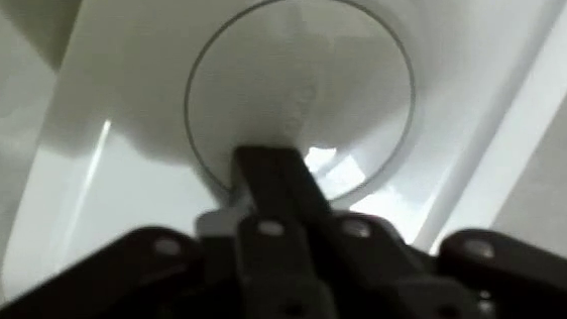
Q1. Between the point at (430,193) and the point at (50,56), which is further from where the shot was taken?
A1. Probably the point at (50,56).

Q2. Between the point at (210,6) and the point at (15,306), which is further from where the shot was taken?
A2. Probably the point at (210,6).

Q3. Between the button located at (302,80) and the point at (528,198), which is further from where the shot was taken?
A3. Probably the point at (528,198).

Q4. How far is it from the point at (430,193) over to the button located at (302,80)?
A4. Around 5 cm.

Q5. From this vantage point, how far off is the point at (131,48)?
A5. It's 17 cm away.

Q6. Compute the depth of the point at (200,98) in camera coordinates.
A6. It's about 18 cm away.

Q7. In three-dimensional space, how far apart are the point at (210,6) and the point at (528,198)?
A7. Close to 25 cm.

